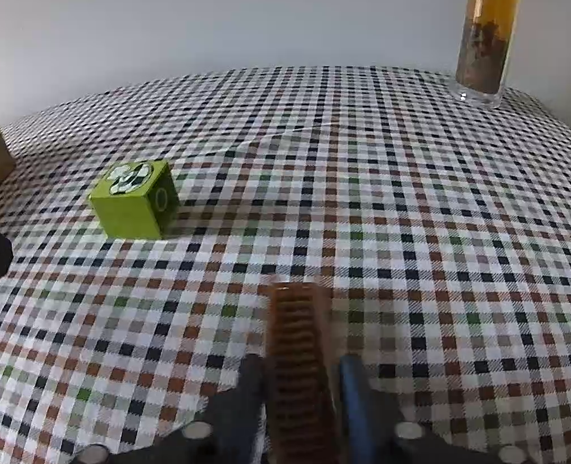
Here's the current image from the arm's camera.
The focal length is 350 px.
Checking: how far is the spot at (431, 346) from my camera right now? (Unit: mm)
127

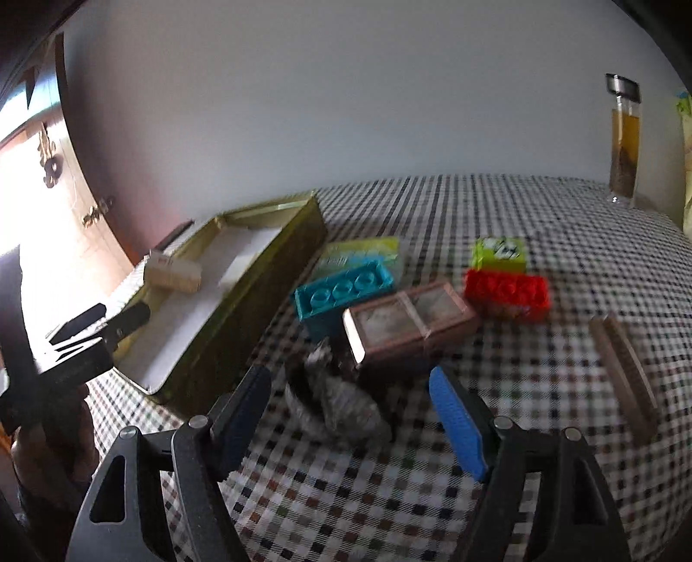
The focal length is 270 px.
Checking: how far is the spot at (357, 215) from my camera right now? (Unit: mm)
347

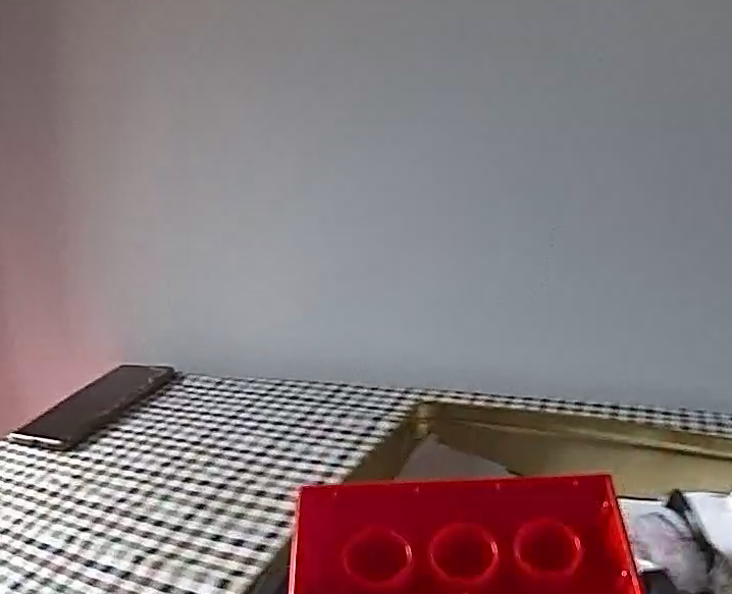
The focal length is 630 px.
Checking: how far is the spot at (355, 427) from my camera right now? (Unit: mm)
441

